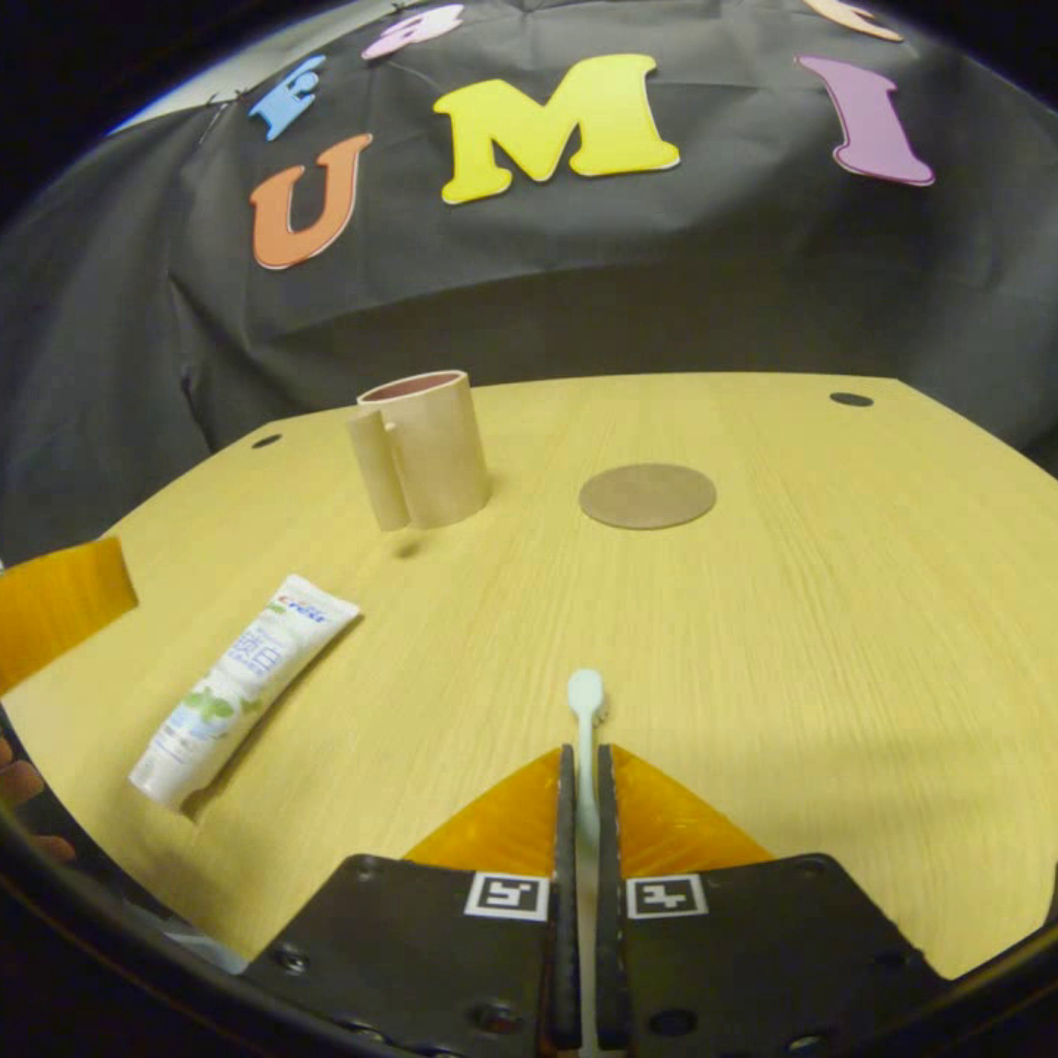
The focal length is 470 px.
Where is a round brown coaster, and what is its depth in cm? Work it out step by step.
Pixel: (647, 494)
Edges: (579, 495), (716, 495)
Size in pixels = 716 - 579 = 137 px
Actual size: about 8.9 cm
Depth = focal length * actual size / size in pixels = 470 * 8.9 / 137 = 30.5 cm
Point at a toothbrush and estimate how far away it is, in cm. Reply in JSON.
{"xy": [582, 688], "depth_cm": 16.4}
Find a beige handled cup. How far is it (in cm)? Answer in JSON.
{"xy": [412, 428], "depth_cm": 25.3}
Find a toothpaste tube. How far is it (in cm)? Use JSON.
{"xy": [307, 614], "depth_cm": 20.0}
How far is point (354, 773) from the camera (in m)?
0.138
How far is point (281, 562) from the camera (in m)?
0.279
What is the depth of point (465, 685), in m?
0.177
